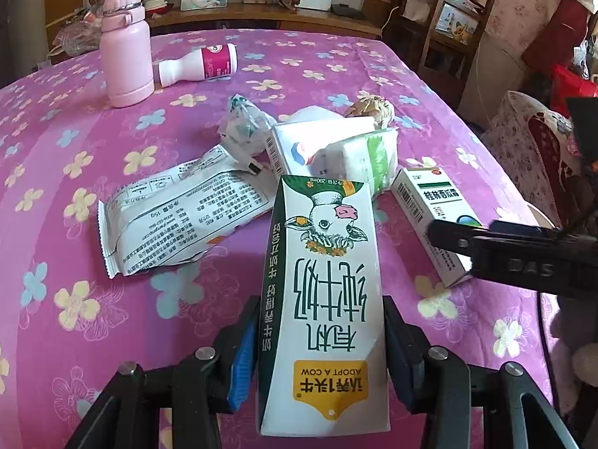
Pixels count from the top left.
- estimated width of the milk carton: 5 centimeters.
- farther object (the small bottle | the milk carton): The small bottle.
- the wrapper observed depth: 15 centimeters.
